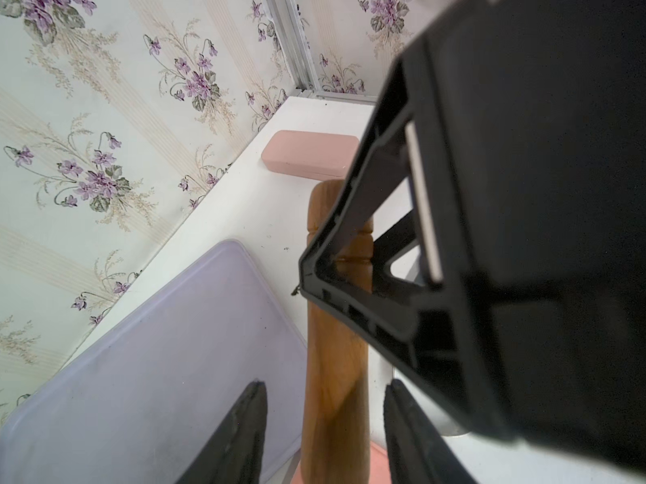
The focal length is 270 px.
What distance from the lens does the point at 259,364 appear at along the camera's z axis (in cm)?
31.1

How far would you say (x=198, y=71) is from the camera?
1.452ft

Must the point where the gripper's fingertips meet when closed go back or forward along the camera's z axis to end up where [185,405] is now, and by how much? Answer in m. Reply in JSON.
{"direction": "forward", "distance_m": 0.216}

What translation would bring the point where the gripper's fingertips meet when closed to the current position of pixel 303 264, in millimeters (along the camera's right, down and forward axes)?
(-10, -41, 19)

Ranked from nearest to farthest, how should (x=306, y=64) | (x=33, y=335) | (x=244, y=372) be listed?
(x=244, y=372)
(x=33, y=335)
(x=306, y=64)

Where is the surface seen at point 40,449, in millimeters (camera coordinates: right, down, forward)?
(-341, 235, 335)

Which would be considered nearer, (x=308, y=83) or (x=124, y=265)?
(x=124, y=265)

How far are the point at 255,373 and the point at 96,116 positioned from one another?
374mm

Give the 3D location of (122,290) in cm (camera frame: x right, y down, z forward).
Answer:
(-32.4, 7.3, 44.4)

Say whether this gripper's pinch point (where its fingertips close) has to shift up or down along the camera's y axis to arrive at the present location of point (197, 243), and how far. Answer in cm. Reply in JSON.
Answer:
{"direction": "up", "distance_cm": 4.7}

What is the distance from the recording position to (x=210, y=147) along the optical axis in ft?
1.629

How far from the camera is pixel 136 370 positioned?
1.155 feet

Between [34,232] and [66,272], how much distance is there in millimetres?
63

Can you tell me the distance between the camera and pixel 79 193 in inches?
14.54

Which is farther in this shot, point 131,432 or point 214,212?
point 214,212

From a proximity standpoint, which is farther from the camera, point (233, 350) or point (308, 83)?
point (308, 83)

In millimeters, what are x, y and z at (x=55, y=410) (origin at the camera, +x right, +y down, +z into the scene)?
(-342, 203, 354)

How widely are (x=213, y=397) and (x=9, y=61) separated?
0.405m

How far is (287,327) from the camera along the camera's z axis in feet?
1.059

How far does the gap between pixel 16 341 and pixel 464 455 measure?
21.16 inches

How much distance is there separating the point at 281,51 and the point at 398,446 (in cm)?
64.7

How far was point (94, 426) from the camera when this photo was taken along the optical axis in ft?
1.083

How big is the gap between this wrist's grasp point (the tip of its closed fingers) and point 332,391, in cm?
1.7

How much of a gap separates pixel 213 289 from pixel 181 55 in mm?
339

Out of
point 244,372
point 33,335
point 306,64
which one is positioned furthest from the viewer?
point 306,64

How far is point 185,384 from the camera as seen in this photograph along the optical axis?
1.064 feet

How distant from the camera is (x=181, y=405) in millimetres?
314
